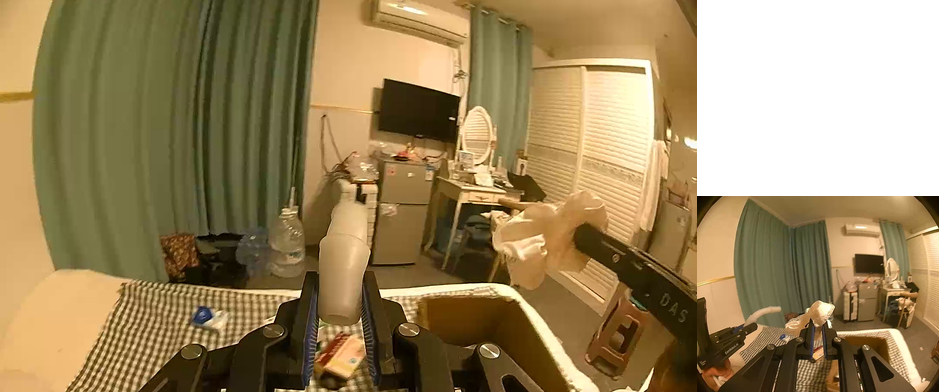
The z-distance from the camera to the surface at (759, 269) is 4ft.
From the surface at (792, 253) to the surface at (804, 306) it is 5ft.
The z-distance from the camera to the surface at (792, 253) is 7ft.
